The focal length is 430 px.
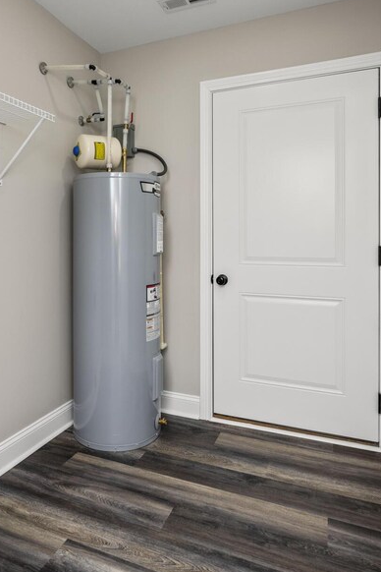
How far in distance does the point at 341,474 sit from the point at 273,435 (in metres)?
0.44

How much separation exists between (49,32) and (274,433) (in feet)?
8.51

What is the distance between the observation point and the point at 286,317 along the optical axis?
254 centimetres

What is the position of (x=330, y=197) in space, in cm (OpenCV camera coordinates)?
(75, -49, 238)

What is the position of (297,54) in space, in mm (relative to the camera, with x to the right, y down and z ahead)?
(591, -1297, 2341)

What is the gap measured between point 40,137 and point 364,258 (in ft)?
6.04

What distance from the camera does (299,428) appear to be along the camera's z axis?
2.60m

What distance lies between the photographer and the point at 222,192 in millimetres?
2556

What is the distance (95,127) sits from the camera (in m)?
2.69

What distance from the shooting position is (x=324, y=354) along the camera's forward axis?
8.20 feet

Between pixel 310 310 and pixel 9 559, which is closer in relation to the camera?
pixel 9 559

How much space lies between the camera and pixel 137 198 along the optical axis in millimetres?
2216

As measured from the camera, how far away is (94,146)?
2.28 meters

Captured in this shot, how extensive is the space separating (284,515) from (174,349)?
1119 mm

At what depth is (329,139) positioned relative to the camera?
2351 mm

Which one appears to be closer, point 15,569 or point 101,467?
point 15,569

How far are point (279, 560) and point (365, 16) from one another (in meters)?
2.51

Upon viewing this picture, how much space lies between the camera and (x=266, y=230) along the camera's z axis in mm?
2506

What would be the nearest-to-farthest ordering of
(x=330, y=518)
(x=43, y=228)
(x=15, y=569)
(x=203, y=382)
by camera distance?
(x=15, y=569), (x=330, y=518), (x=43, y=228), (x=203, y=382)

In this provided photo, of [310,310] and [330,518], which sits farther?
[310,310]

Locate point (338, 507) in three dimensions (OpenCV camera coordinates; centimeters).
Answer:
(60, 90, 197)

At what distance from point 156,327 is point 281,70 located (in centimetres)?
161

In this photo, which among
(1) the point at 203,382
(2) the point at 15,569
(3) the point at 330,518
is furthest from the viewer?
(1) the point at 203,382
